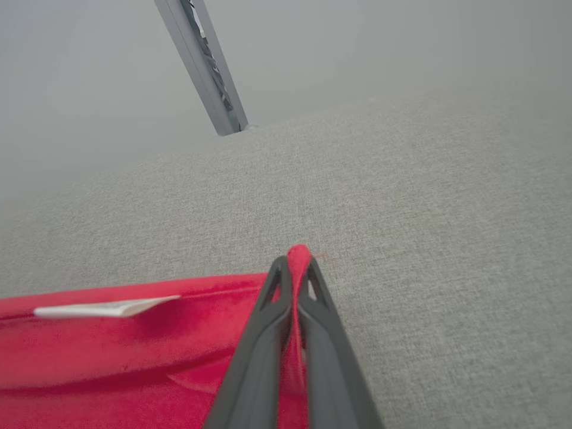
The spot at column 58, row 133 is how far from the camera?
(A) 591 millimetres (B) 1038 millimetres (C) 336 millimetres (D) 1823 millimetres
A

How far from the spot at column 124, row 28 is the spot at column 234, row 92?
(A) 105 millimetres (B) 202 millimetres
B

which of the spot at column 524, row 335 and the spot at column 544, row 18 does the camera see from farther away
(A) the spot at column 544, row 18 (B) the spot at column 524, row 335
A

In three-dimensional space, how far apart are the spot at column 544, row 18 and the spot at column 58, row 133?
(A) 933 millimetres (B) 1912 millimetres
A

Estimate the camera's range to the spot at column 234, row 92.
(A) 945 millimetres (B) 559 millimetres (C) 330 millimetres (D) 1597 millimetres
B

